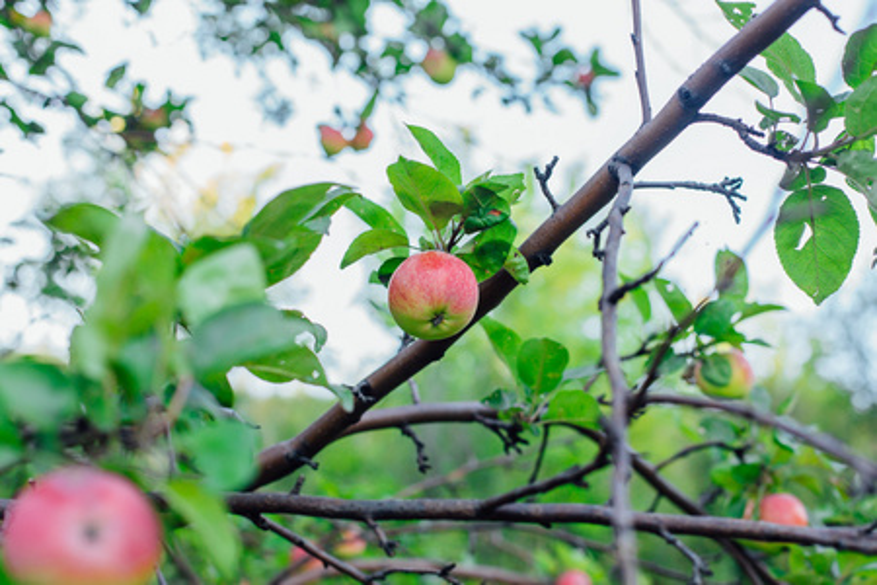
How wide is the green leaf at (127, 295), for grasping purposes (centimeters)? 3.6
Give me the width of the green foliage at (817, 238), please. I need it in centimeters. 6.2
Quick check: width of the red apple at (433, 295) (centimeters)? 6.1
What is the maximum extent of the green leaf at (127, 295) (centimeters)? 6.8
